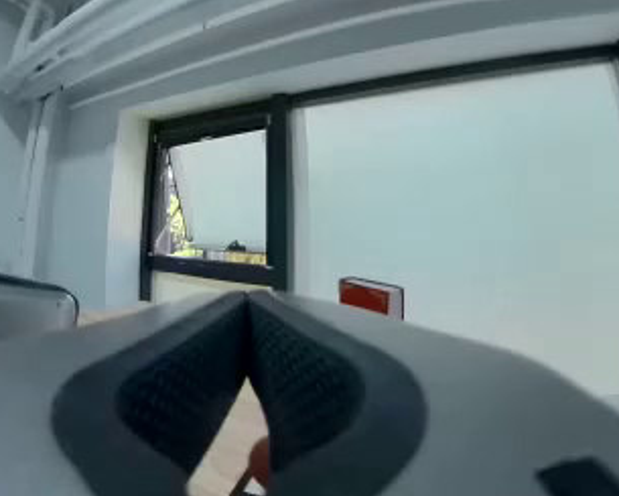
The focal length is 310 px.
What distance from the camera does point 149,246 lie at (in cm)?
170.8

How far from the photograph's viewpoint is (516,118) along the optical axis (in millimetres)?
1143

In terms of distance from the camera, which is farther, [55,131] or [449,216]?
[55,131]

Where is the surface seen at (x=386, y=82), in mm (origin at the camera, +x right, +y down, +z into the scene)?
(376, -712, 1241)

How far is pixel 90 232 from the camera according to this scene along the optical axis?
59.66 inches

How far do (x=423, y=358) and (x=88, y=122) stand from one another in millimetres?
2186

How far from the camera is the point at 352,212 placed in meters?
1.41

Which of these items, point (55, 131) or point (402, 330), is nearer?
point (402, 330)

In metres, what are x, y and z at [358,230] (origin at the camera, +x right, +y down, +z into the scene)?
(0.218, -0.073, 1.411)

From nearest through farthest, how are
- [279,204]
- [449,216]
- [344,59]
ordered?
[344,59] → [449,216] → [279,204]

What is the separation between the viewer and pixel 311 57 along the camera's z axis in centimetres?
105.2

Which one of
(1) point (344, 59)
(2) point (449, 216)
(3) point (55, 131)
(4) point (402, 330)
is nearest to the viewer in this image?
(4) point (402, 330)

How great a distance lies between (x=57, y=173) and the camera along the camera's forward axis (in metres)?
1.65

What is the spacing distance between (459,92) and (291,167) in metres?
0.85

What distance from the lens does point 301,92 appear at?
136.3cm

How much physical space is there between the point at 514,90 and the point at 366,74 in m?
0.66

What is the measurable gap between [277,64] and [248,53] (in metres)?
0.17

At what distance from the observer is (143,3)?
78.6cm

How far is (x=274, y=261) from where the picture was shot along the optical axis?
4.757 ft

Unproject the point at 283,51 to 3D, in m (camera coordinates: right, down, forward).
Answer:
(-0.085, -0.801, 1.087)

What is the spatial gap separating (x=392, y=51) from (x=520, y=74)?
62.8 cm

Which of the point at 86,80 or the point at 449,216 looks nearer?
the point at 449,216

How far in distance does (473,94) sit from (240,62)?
1059 mm
